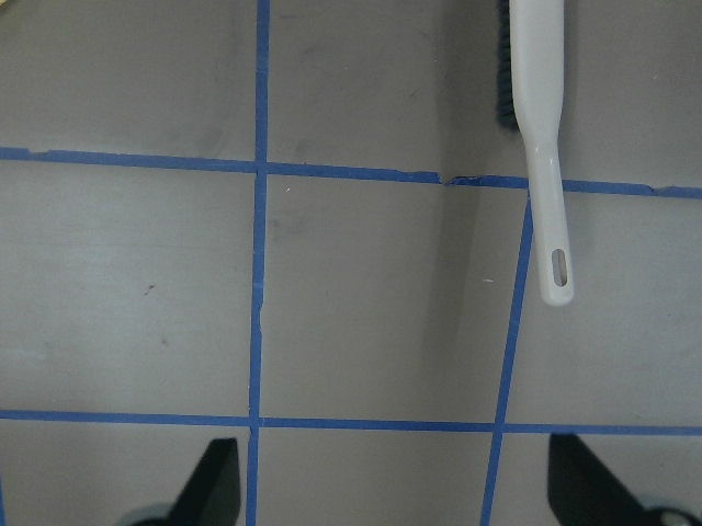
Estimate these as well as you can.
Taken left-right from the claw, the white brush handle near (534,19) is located 12 centimeters to the right.
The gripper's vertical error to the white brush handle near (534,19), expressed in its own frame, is 22 centimeters up.
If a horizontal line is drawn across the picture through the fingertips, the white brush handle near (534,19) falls above it.
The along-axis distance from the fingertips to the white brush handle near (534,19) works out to 23 centimeters.
